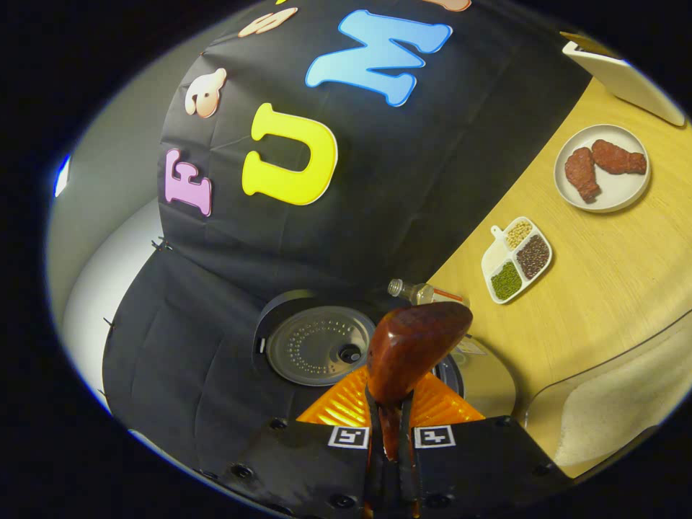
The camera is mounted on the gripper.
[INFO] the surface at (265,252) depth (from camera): 92 cm.
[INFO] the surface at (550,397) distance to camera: 17 cm.
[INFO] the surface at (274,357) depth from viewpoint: 34 cm.
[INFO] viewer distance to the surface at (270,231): 85 cm.
